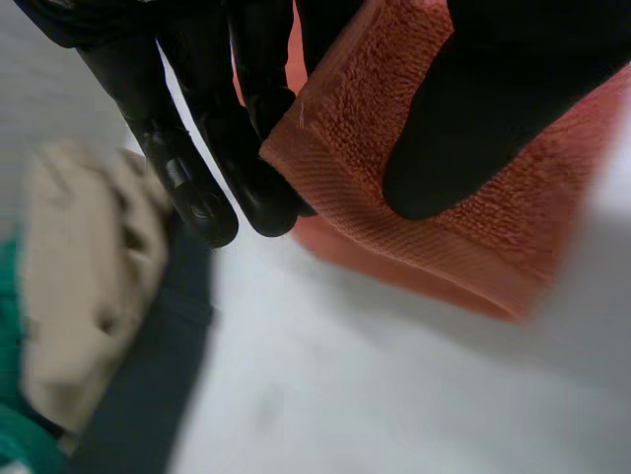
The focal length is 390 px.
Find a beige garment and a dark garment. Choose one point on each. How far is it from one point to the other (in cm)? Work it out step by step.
Beige garment: at (95, 239), depth ≈ 25.6 cm
Dark garment: at (128, 438), depth ≈ 25.4 cm
Difference in the image plane ≈ 13.4 cm
Depth difference = 25.6 - 25.4 = 0.2 cm
Straight-line distance = sqrt(difference in the image plane^2 + depth difference^2) = sqrt(13.4^2 + 0.2^2) = 13.4 cm
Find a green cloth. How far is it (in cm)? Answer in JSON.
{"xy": [27, 443], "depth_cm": 23.4}
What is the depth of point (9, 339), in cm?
32.8
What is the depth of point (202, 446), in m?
0.241
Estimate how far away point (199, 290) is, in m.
0.287
